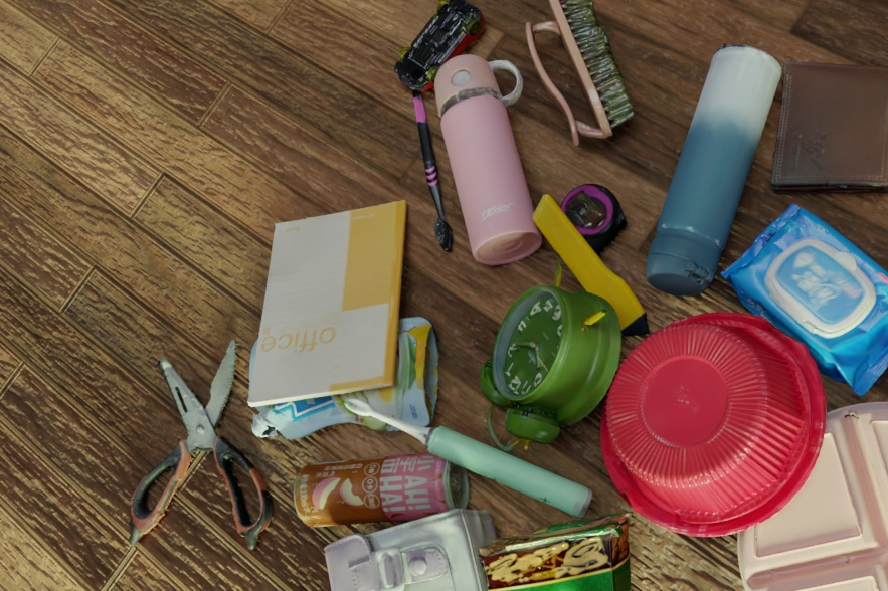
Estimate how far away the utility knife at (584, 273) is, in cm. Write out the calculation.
Edge pixels: (537, 207), (646, 333)
True span across the view ≈ 14.8 cm
Apparent span = √((646 - 537)² + (333 - 207)²) = 167 px
Focal length ≈ 920 px
Depth = focal length × true span / apparent span = 920 × 14.8 / 167 = 81.5 cm
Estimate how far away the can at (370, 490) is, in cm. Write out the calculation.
Edge pixels: (293, 500), (469, 481)
True span across the view ≈ 15.6 cm
Apparent span = √((469 - 293)² + (500 - 481)²) = 177 px
Depth = focal length × true span / apparent span = 920 × 15.6 / 177 = 81.1 cm
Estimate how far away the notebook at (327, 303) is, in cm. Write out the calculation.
Edge pixels: (328, 213), (328, 395)
True span across the view ≈ 17.3 cm
Apparent span = 395 - 213 = 182 px
Depth = focal length × true span / apparent span = 920 × 17.3 / 182 = 87.5 cm
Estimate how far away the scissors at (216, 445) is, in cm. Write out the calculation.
Edge pixels: (235, 342), (235, 527)
True span across the view ≈ 18.0 cm
Apparent span = 527 - 342 = 185 px
Depth = focal length × true span / apparent span = 920 × 18.0 / 185 = 89.5 cm
